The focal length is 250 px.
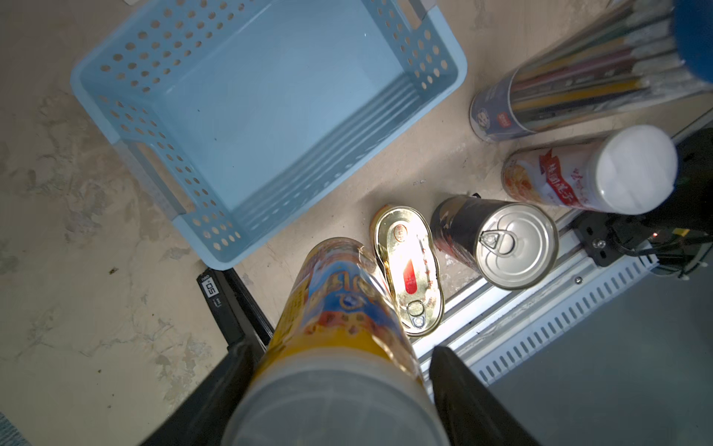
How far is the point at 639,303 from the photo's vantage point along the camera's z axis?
1.113ft

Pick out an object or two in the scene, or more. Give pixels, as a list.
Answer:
- yellow-labelled can (339, 309)

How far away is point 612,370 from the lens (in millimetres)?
348

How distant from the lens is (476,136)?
0.308m

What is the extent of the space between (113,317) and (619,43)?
0.538 metres

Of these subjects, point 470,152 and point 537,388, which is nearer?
point 470,152

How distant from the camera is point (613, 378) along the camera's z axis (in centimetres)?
35.0

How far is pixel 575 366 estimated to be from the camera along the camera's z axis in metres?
0.346

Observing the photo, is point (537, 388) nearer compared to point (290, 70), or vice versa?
point (290, 70)

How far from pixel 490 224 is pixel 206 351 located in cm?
36.7

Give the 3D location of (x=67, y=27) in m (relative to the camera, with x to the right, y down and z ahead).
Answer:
(-0.313, -0.200, 0.278)

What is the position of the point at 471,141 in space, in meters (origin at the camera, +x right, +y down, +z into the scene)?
(0.155, -0.087, 0.309)

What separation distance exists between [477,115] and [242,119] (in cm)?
27.4

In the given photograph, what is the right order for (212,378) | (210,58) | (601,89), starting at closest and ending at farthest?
(212,378) → (601,89) → (210,58)

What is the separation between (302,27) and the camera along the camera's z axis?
284mm

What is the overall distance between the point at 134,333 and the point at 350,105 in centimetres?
38.7

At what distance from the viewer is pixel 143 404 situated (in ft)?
1.101

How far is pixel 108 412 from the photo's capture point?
33.6cm
